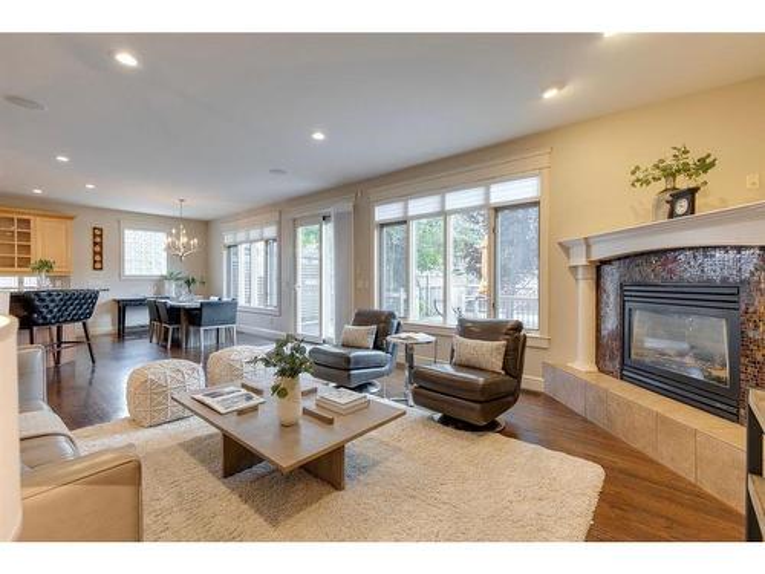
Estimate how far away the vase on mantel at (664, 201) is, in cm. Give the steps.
Edges: (672, 176), (656, 221)
Real size ~ 38.5 cm
Size in the image = sqrt((672 - 656)**2 + (221 - 176)**2) = 48 px
Focal length ~ 360 px
Depth = focal length * real size / size in the image = 360 * 38.5 / 48 = 288.8 cm
